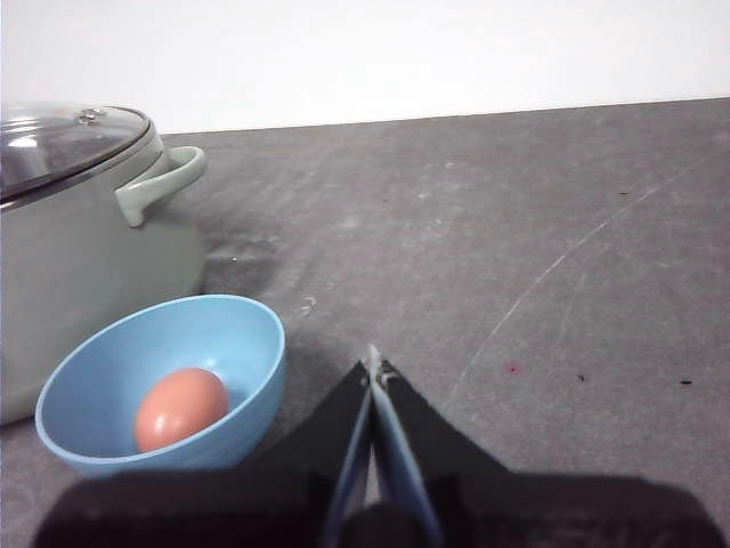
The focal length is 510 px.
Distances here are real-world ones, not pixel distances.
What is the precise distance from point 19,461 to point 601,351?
1.128 feet

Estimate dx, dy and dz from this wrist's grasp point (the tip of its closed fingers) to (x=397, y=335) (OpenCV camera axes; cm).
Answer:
(1.6, 1.7, 21.3)

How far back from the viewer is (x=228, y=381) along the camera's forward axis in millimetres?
311

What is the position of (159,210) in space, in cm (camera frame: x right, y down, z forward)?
(-13.6, -3.9, 32.6)

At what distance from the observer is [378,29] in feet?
2.364

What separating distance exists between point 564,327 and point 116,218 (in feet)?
0.923

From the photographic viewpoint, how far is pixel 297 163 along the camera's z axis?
26.33 inches

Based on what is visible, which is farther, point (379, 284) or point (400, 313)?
point (379, 284)

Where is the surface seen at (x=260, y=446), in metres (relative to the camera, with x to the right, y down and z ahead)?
(-0.062, 0.096, 0.284)

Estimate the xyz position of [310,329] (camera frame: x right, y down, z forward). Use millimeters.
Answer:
(-45, 41, 365)

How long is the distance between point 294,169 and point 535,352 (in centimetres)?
43.1

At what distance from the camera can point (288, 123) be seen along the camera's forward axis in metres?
0.829

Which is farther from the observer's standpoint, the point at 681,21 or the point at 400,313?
the point at 681,21

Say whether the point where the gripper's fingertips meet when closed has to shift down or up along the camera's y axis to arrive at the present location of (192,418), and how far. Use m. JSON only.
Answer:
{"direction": "down", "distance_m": 0.047}

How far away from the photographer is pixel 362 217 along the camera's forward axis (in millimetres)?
511

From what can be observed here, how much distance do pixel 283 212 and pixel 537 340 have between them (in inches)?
12.42

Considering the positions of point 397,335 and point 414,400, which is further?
point 397,335

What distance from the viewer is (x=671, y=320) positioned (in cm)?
32.3

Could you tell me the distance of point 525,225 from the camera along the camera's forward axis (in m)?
0.451

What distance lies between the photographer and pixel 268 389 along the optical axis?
0.791ft

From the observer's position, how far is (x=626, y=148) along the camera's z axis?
0.563 m

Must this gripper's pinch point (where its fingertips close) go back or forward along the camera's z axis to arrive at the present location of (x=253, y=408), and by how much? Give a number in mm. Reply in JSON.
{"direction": "forward", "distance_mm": 100}

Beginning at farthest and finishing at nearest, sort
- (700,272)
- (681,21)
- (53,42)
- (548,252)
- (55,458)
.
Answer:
1. (53,42)
2. (681,21)
3. (548,252)
4. (700,272)
5. (55,458)

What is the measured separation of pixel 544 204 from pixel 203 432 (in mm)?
371

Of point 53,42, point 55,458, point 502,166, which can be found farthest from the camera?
point 53,42

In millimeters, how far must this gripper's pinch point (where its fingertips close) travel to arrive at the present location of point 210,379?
174

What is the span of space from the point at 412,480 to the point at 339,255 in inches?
14.74
